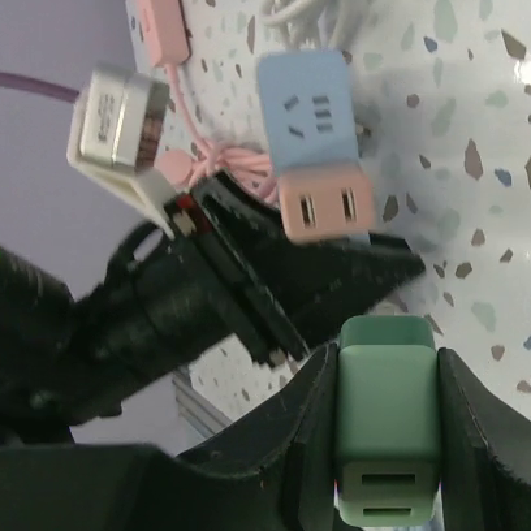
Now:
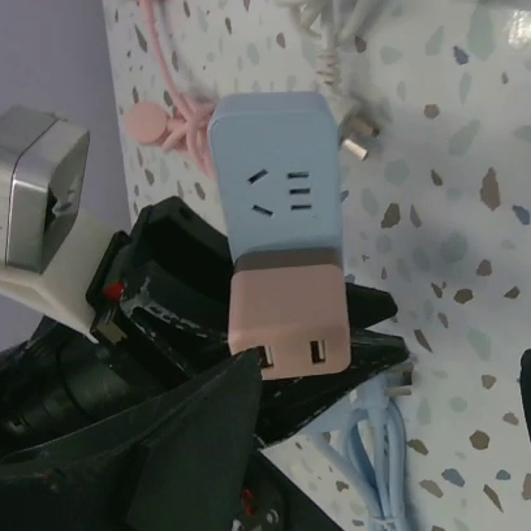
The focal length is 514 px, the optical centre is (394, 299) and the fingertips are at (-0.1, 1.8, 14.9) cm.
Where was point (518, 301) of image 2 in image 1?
[513, 263]
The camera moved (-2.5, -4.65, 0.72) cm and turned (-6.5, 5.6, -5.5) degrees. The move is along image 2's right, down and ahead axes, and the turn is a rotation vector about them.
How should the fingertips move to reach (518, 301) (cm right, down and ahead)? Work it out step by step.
Match in image 1: (513, 263)
Lens distortion: small
With the camera's turn undone = (513, 263) rotated by (6.5, -5.6, 5.5) degrees = (468, 214)
Parallax in y = 214 - 301 = -87 px
Pixels from centre = 214 - 299 = -85 px
Depth = (focal length * move down - pixels from centre * move ahead) / parallax = (514 * (-4.65) - (-85) * 0.72) / (-87) = (-2390.1 - (-61.2)) / (-87) = -2328.9 / (-87) = 26.8 cm
Right of the camera = (x - centre x) * depth / focal length = (518 - 394) * 26.8 / 514 = 6.5 cm
Down from the camera = (y - centre y) * depth / focal length = (301 - 299) * 26.8 / 514 = 0.1 cm
Offset = (right, down, depth) - fingertips = (6.5, 0.1, 26.8) - (-0.1, 1.8, 14.9) = (6.6, -1.7, 11.9) cm
Would closing now pinch that exact spot? no
